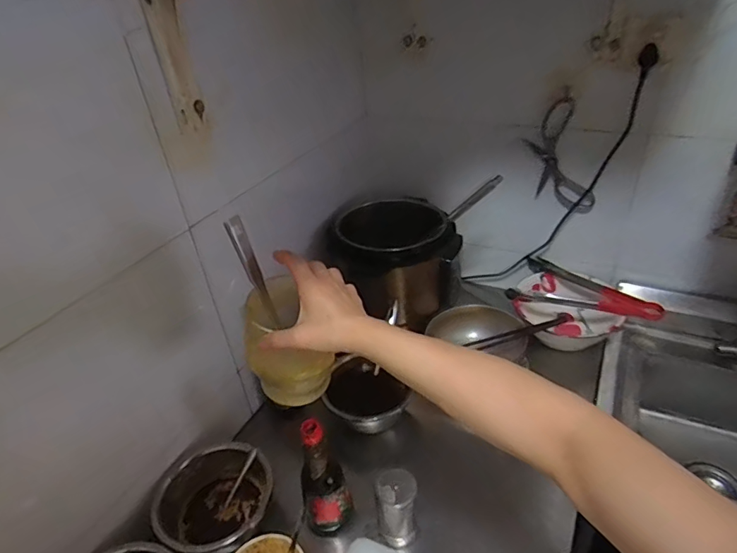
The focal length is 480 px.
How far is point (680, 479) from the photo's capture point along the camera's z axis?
295 millimetres

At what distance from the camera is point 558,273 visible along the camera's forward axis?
1078mm

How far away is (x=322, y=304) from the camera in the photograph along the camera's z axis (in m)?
0.486

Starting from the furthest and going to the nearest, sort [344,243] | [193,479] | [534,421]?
[344,243], [193,479], [534,421]

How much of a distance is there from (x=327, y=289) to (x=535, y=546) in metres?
0.645

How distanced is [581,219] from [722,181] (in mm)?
255

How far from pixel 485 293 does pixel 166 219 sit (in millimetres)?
789

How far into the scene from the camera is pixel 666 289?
3.265 feet

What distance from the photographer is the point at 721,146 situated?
0.825m

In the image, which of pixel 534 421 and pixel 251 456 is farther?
pixel 251 456

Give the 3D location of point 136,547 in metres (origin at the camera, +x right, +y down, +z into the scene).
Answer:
(-0.311, 0.365, 0.647)

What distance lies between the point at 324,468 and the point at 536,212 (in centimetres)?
71.4

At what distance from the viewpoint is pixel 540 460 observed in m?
0.365

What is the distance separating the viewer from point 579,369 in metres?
0.969

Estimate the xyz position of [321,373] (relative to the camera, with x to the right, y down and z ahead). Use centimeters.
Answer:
(-5.7, 12.0, 59.2)

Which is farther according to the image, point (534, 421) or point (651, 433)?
point (651, 433)

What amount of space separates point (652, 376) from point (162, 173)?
998 millimetres

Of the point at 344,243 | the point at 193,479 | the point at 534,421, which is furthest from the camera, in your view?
the point at 344,243

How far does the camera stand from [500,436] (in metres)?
0.389

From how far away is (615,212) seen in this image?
0.973 meters

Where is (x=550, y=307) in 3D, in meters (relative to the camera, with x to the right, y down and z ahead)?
(0.409, 0.070, 1.061)

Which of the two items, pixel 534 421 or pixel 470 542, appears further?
pixel 470 542

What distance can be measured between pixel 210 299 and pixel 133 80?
327 millimetres
